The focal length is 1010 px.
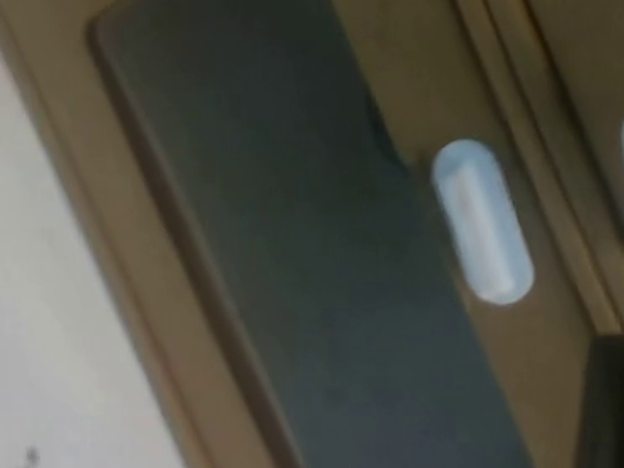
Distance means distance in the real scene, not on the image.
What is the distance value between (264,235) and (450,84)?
0.068 m

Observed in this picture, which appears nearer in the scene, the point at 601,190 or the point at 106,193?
the point at 601,190

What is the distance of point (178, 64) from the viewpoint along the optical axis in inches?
10.55

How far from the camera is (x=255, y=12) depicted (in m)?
0.251

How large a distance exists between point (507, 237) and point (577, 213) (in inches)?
0.64

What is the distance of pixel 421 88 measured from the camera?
0.234m

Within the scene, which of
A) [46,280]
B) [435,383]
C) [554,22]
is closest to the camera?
[554,22]

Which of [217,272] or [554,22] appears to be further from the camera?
[217,272]

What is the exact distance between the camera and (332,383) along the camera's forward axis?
26.9 centimetres

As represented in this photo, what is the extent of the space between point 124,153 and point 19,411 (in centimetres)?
7.5

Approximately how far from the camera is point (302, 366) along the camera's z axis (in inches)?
10.75

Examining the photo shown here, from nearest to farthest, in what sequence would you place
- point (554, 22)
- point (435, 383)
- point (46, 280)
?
point (554, 22)
point (435, 383)
point (46, 280)

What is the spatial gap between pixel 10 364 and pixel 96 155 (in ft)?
0.204

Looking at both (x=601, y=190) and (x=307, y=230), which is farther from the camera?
(x=307, y=230)

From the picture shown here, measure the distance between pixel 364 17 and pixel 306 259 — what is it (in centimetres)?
6.5

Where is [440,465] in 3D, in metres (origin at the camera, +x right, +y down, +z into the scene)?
(0.032, 0.059, 0.258)

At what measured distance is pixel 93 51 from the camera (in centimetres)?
28.2

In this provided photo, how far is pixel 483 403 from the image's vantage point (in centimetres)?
24.6

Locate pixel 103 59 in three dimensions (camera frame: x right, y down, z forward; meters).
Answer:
(-0.058, -0.048, 0.281)

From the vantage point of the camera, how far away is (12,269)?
0.288 meters

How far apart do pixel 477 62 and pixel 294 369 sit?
0.325ft

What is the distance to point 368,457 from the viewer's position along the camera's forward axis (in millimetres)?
269

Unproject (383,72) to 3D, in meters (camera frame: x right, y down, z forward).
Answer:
(0.017, -0.038, 0.238)
